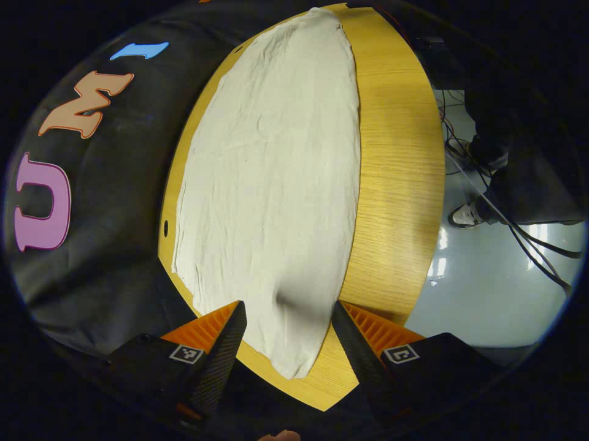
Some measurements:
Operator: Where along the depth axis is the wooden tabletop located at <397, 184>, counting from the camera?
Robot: I'd say 4.5 in.
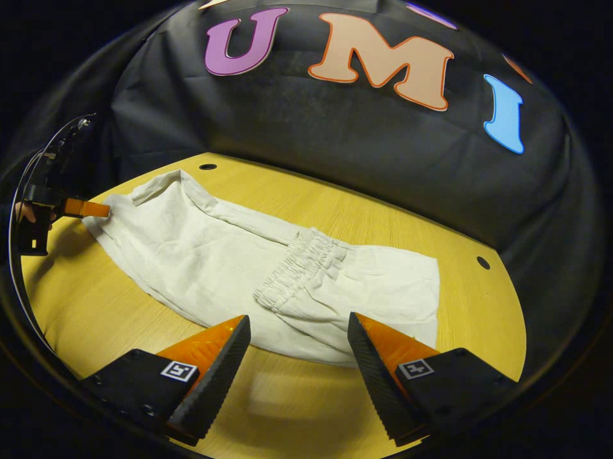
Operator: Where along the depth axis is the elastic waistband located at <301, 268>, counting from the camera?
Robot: I'd say 9.1 in.
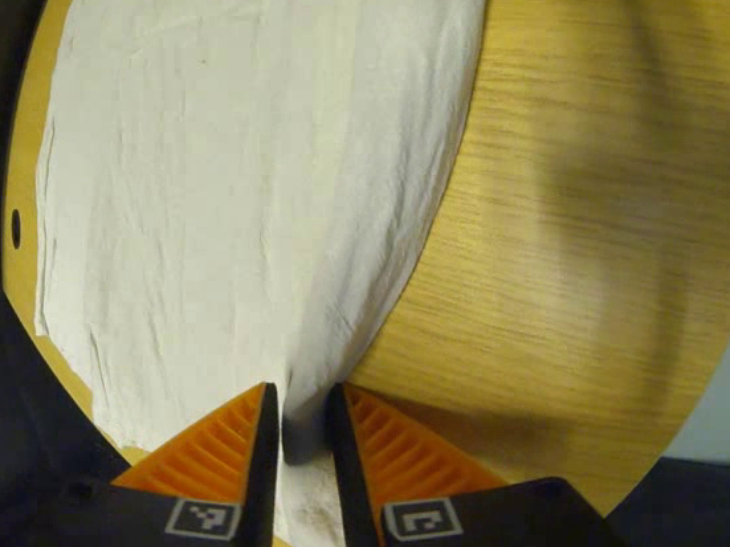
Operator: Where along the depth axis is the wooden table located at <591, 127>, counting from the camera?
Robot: I'd say 3.5 in.
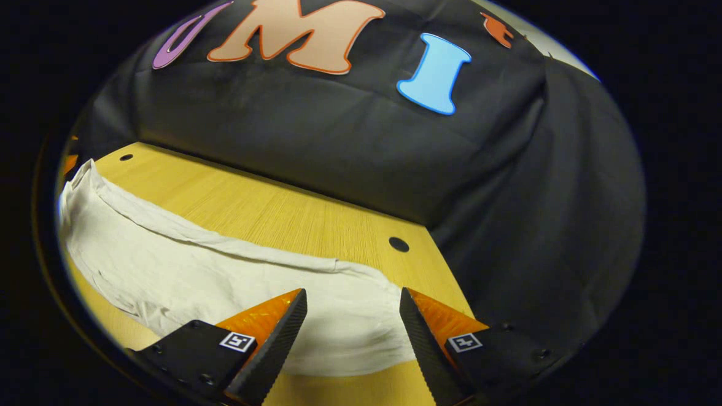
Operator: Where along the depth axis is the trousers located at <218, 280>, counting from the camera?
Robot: I'd say 6.7 in.
